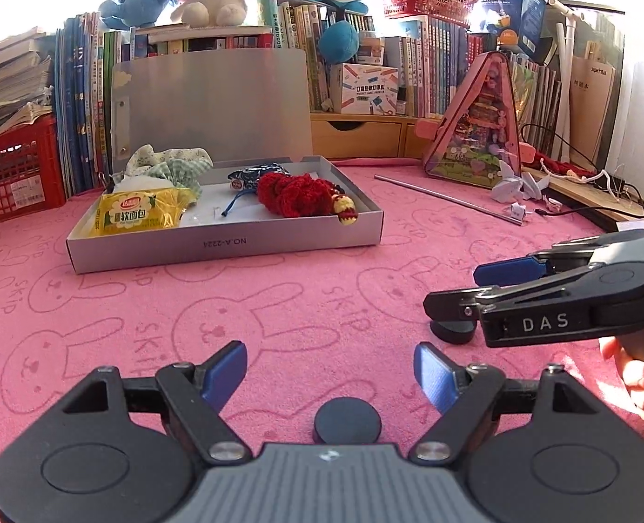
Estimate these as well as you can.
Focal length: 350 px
Which object has the greater depth, point 508,4 or point 502,394?

Point 508,4.

What's the extra depth of point 426,178 beyond point 180,256?

28.8 centimeters.

From the camera, how far is point 90,103?

40.0 centimeters.

Tell me which of point 565,160 and point 274,293 is more distant from the lens.

Point 565,160.

Estimate, in the real 3D scene, the distance from point 426,178 to point 502,394.

53.5 centimeters.

